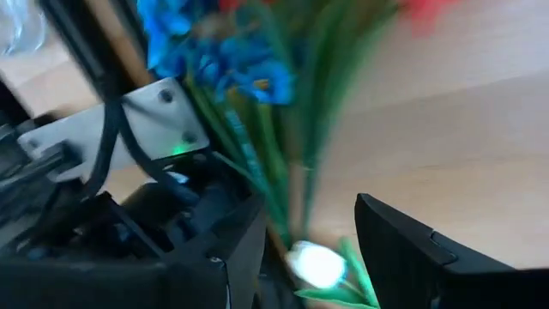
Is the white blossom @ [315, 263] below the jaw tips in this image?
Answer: yes
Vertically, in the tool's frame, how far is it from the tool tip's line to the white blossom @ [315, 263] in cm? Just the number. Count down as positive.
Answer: +11.5
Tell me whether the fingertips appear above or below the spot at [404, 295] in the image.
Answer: above
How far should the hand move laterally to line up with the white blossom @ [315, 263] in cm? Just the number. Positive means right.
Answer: +2.3
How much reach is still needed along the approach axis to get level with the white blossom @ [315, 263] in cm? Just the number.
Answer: 10.0
